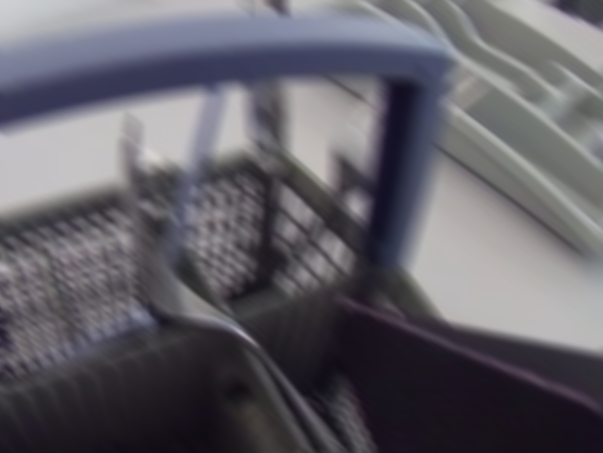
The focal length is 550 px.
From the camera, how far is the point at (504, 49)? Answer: 0.632 m, roughly.
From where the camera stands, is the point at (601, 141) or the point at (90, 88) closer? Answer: The point at (90, 88) is closer to the camera.
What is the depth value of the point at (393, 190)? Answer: The depth is 0.167 m.
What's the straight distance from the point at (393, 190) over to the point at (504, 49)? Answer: The distance is about 0.558 m.
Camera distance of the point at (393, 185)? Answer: Roughly 0.165 m from the viewpoint.
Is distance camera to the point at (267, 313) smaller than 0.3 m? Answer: yes
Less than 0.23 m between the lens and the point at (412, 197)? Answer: yes
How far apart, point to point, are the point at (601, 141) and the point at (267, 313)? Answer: ~0.425 m
